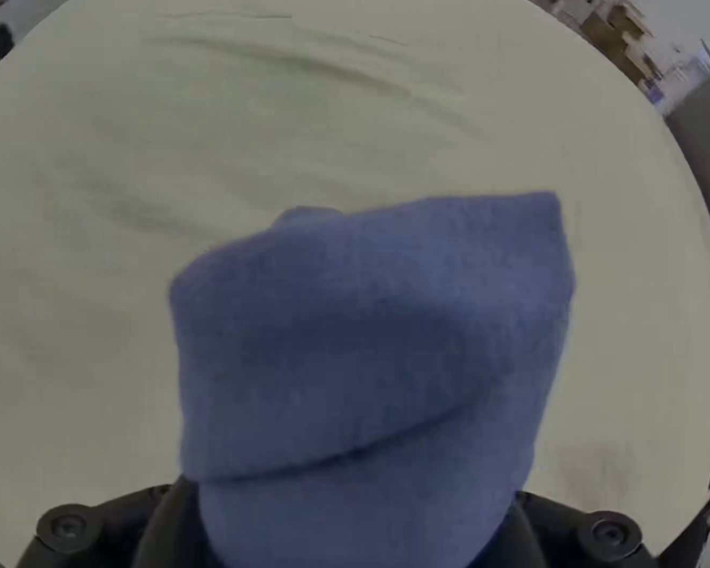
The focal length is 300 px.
the spot at 607,360 z distance from camera - 9.0 inches
estimated depth of the spot at 554,125 - 12.4 inches
farther object (the spot at 574,167 | the spot at 247,103) - The spot at 574,167
farther object (the spot at 348,123 | the spot at 601,170) - The spot at 601,170
lens-to-spot at 454,59 distance - 11.8 inches
direct distance the spot at 601,170–the spot at 574,167 - 3.4 inches
dist the spot at 454,59 to the spot at 348,123 - 8.3 inches
measured distance the spot at 554,125 to the spot at 607,360 - 11.7 inches
